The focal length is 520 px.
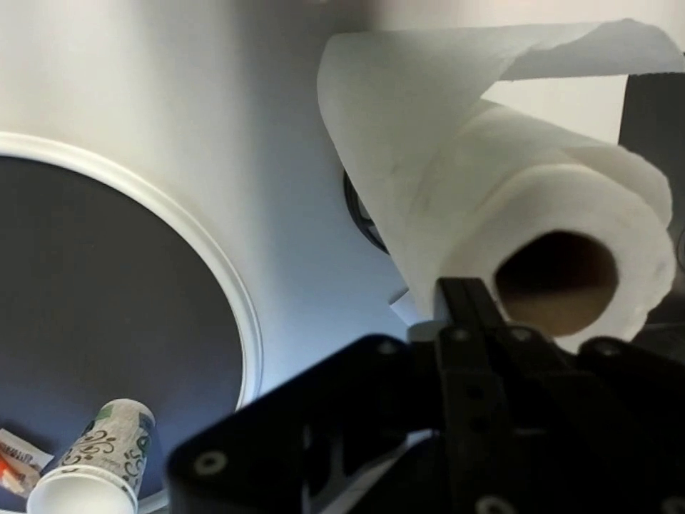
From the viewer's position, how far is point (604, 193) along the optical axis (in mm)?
164

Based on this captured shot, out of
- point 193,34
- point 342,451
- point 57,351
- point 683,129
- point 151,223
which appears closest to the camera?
point 342,451

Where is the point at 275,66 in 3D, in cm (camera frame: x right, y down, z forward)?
(-5.9, -16.9, 46.8)

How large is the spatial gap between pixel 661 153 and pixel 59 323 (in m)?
0.789

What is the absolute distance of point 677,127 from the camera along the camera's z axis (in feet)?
2.344

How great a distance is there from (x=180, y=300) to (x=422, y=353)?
0.440 metres

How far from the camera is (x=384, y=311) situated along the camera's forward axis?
57.2 cm

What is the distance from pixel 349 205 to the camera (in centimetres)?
51.8

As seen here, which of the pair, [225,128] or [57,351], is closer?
[225,128]

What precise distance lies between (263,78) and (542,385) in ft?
1.405

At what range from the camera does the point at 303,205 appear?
1.695ft

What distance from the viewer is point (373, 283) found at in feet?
1.828

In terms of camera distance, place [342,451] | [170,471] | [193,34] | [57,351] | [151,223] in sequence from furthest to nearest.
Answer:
1. [57,351]
2. [151,223]
3. [193,34]
4. [342,451]
5. [170,471]

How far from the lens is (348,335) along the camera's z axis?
57.9cm

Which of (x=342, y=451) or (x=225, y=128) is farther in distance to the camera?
(x=225, y=128)

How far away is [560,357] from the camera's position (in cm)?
11.8

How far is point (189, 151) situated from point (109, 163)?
0.071m

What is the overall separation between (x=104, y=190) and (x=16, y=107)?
0.100 meters

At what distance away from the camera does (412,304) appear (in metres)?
0.570

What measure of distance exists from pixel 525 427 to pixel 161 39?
458 mm

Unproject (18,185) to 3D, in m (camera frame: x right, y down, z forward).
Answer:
(-0.288, -0.064, 0.479)

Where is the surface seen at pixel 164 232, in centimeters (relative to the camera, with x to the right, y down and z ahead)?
(-16.7, -2.3, 50.1)

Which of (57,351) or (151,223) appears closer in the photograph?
(151,223)
